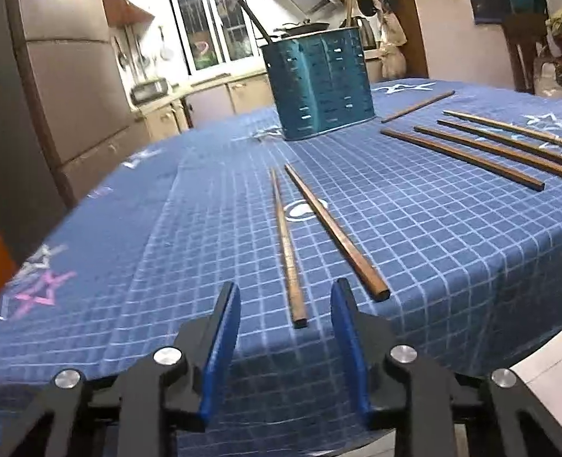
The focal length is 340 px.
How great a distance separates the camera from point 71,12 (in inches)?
29.37

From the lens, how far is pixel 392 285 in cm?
15.9

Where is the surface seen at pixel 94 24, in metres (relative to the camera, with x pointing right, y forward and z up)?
(-0.671, 0.902, 0.711)

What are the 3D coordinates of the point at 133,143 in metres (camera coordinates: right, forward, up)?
(-0.549, 1.142, 0.307)

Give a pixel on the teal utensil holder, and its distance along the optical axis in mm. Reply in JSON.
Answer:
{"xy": [318, 83], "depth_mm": 424}

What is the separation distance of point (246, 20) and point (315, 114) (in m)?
3.396

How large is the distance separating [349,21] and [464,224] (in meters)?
1.826

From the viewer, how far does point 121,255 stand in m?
0.271

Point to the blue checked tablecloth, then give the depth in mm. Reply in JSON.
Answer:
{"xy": [450, 243], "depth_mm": 174}

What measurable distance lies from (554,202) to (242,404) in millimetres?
230

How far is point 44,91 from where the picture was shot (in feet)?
2.128

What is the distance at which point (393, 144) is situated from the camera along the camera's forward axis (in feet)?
1.138

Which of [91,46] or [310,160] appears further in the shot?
[91,46]

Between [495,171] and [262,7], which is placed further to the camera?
[262,7]

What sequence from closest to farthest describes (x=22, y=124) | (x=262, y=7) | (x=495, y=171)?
1. (x=495, y=171)
2. (x=22, y=124)
3. (x=262, y=7)

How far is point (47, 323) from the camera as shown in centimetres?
19.9

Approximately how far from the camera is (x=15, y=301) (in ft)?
0.788

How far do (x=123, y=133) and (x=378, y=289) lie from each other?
1165 millimetres

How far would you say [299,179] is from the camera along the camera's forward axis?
1.018 ft
